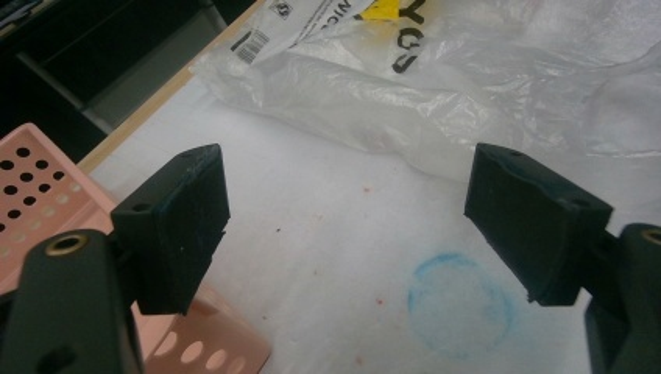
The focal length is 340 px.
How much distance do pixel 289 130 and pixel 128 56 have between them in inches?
61.43

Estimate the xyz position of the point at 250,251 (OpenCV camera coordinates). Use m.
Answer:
(-0.053, 0.042, 0.221)

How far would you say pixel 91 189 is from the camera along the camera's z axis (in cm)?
17.4

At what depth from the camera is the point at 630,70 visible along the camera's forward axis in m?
0.199

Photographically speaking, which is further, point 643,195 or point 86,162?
point 86,162

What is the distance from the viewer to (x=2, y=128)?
1.307 m

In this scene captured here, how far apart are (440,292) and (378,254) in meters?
0.038

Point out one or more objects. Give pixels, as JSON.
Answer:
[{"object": "faint blue ring stain", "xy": [460, 299]}]

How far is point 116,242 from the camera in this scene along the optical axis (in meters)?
0.073

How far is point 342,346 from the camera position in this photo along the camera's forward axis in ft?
0.536

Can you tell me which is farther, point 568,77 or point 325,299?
point 568,77

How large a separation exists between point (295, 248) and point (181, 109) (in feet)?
0.859

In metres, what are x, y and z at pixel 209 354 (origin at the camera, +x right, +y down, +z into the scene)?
(-0.050, 0.069, 0.138)

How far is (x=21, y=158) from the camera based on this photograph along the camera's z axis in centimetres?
27.9

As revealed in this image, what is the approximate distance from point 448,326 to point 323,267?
0.073 m

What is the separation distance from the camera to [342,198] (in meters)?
0.219

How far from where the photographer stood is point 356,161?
235mm

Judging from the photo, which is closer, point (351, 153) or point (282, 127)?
point (351, 153)
